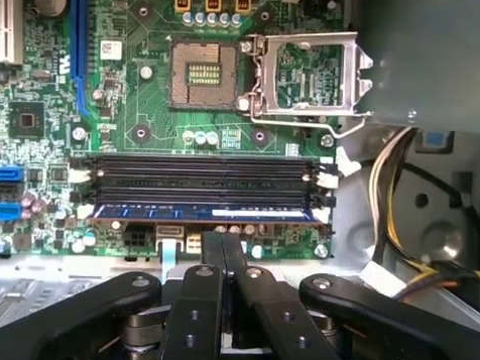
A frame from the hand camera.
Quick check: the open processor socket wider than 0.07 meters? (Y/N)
N.

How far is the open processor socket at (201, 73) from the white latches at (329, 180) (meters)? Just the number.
0.101

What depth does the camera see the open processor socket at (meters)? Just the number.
0.247

